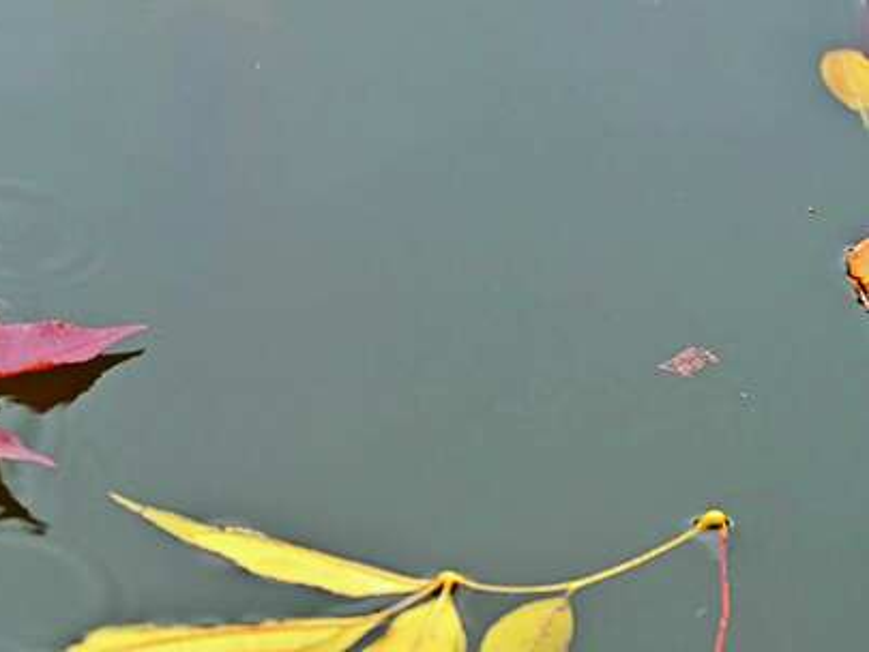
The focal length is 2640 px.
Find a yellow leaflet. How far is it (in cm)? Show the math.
Location: (280, 556)
Endpoints: (110, 496), (423, 586)
Apparent size = sqrt((423 - 110)**2 + (586 - 496)**2) = 326 px
Physical size ~ 8.0 cm
Depth = focal length * physical size / apparent size = 2640 * 8.0 / 326 = 64.8 cm
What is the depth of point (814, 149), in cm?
76.6
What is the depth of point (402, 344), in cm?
70.1
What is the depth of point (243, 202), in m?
0.724
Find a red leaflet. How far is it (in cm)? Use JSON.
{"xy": [3, 354], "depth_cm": 66.2}
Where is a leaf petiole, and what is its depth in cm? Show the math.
Location: (608, 573)
Endpoints: (462, 584), (730, 522)
Apparent size = sqrt((730 - 462)**2 + (584 - 522)**2) = 275 px
Physical size ~ 7.0 cm
Depth = focal length * physical size / apparent size = 2640 * 7.0 / 275 = 67.2 cm
